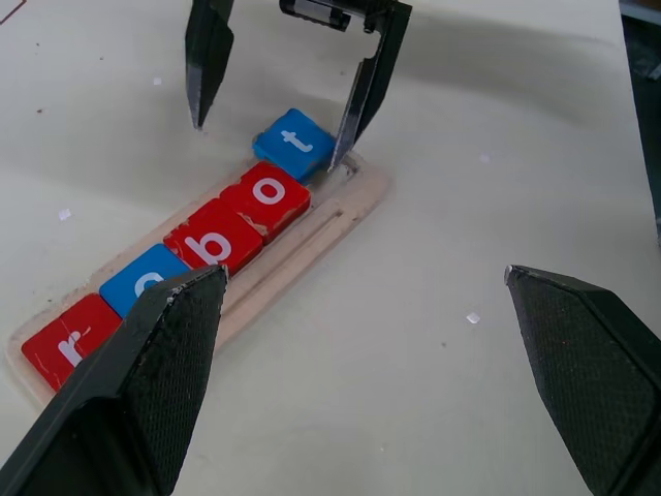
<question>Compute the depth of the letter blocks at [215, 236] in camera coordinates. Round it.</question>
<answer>18 cm</answer>
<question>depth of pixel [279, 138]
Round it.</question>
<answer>20 cm</answer>
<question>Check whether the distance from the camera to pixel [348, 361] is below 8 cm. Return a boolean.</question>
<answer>false</answer>
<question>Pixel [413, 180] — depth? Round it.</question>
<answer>21 cm</answer>
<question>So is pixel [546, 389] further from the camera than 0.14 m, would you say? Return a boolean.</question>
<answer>false</answer>
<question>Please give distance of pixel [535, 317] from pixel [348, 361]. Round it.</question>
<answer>9 cm</answer>
